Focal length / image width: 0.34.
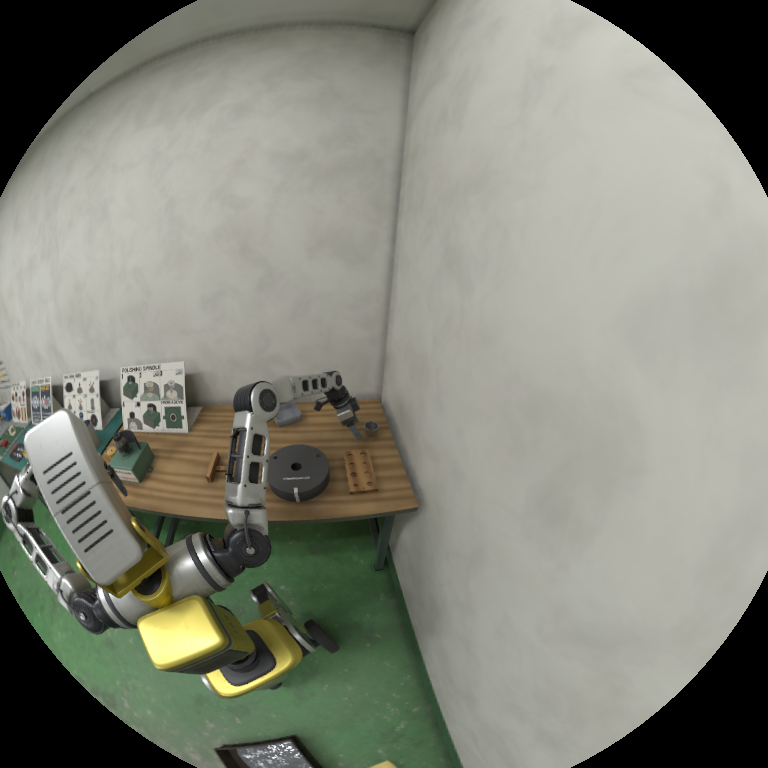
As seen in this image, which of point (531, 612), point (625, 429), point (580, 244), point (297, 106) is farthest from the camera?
point (297, 106)

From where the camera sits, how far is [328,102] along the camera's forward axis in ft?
1.74

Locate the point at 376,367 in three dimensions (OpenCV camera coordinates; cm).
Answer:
(-3.4, -7.5, 116.1)

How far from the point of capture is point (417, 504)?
72.6 cm

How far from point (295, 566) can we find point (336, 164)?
1940mm

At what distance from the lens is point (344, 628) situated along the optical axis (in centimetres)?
87.5

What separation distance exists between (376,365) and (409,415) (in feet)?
1.24

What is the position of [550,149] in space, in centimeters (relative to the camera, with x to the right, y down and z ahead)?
(22.1, -31.1, 18.6)

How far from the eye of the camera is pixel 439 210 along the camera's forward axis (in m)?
0.53

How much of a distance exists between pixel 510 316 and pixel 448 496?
0.44 metres

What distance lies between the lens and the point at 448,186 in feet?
1.52

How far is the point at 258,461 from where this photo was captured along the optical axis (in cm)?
44.7

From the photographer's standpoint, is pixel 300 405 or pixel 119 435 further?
pixel 300 405

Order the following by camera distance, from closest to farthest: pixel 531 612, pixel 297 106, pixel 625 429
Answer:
pixel 625 429 < pixel 531 612 < pixel 297 106

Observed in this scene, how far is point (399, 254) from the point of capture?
0.86m

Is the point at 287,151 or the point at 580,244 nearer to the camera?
the point at 580,244

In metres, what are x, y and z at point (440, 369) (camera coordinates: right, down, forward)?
(0.135, -0.035, 0.605)

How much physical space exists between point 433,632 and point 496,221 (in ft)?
3.88

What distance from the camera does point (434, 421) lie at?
65.1 cm

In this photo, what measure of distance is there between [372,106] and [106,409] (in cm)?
193.0

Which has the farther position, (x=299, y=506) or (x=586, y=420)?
(x=299, y=506)

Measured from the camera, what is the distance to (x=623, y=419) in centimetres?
17.6

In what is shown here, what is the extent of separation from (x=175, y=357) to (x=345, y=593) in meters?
1.46
